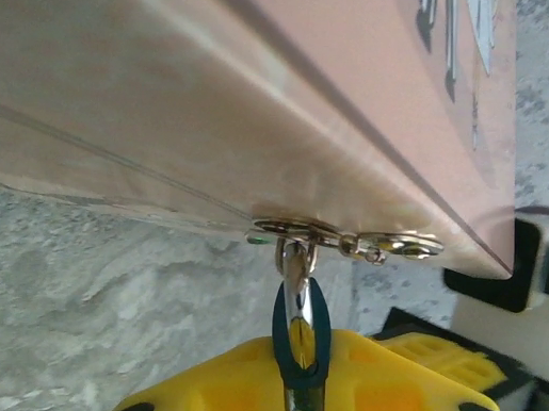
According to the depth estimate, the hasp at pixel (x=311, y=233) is 0.086 m from the camera.
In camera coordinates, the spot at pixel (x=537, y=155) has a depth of 0.545 m.
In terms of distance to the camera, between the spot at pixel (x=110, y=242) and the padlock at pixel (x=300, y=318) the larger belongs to the spot at pixel (x=110, y=242).
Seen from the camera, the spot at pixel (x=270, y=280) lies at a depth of 0.302 m.
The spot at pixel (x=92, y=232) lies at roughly 0.143 m from the camera.
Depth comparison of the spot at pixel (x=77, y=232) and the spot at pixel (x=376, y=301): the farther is the spot at pixel (x=376, y=301).
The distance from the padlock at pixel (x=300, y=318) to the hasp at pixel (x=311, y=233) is 0.017 m.
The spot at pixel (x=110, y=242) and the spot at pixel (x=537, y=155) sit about 0.580 m from each other.
